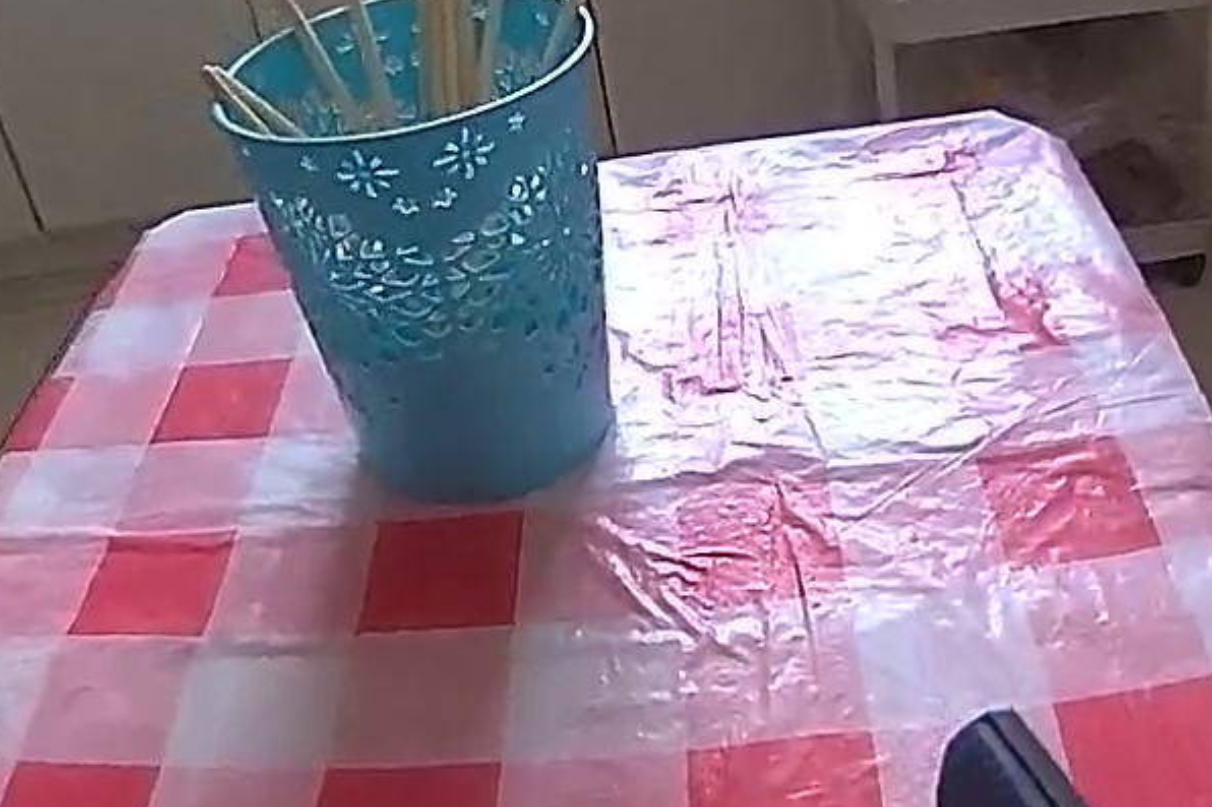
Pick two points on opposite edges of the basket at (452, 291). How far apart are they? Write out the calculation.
Physical size: about 10.5 cm
Opposite edges: (294, 287), (600, 223)
Apparent size = sqrt((600 - 294)^2 + (287 - 223)^2) = 313 px
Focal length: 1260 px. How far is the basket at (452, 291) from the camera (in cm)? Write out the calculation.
Depth = focal length * physical size / apparent size = 1260 * 10.5 / 313 = 42.3 cm
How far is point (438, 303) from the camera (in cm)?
40.3
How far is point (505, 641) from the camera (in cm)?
40.5
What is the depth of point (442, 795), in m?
0.358
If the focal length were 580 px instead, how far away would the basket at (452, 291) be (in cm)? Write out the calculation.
Depth = focal length * physical size / apparent size = 580 * 10.5 / 313 = 19.5 cm
